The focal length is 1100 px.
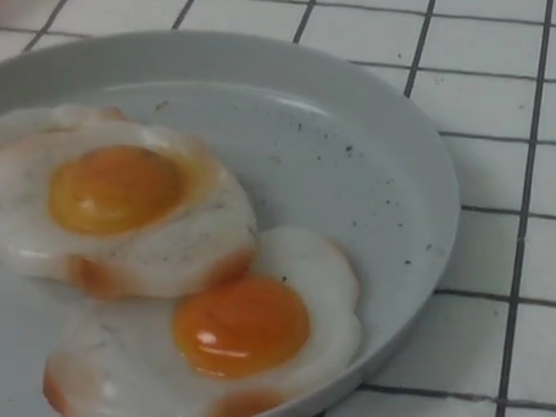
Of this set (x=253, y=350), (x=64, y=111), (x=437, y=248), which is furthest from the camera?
(x=64, y=111)

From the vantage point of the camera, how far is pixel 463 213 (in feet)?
1.16

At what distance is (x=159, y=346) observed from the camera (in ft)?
1.01

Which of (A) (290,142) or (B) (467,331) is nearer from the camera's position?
(B) (467,331)

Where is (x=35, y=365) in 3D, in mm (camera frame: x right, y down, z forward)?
(-65, 43, 317)

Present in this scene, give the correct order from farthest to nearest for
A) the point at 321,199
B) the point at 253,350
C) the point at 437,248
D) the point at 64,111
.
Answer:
the point at 64,111 → the point at 321,199 → the point at 437,248 → the point at 253,350

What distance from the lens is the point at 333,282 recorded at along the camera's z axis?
1.057ft

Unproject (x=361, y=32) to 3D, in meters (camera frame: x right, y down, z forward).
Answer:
(0.033, -0.069, 0.442)

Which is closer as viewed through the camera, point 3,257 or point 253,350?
point 253,350

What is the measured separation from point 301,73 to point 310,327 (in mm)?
119

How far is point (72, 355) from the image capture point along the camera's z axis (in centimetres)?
31.2

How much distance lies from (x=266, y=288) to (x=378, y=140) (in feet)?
0.28

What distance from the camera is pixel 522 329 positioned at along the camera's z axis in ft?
1.02

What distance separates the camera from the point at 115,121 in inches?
15.41

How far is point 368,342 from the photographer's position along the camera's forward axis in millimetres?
308

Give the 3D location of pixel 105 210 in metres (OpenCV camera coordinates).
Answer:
(-0.049, 0.001, 0.334)

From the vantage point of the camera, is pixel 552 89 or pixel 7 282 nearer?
pixel 7 282

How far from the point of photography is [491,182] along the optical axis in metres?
0.36

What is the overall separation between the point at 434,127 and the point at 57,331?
0.428 ft

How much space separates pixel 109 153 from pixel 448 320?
11.7 centimetres

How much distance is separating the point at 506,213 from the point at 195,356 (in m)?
0.11

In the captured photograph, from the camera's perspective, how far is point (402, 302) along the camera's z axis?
1.043 feet

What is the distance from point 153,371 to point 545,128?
0.17 m
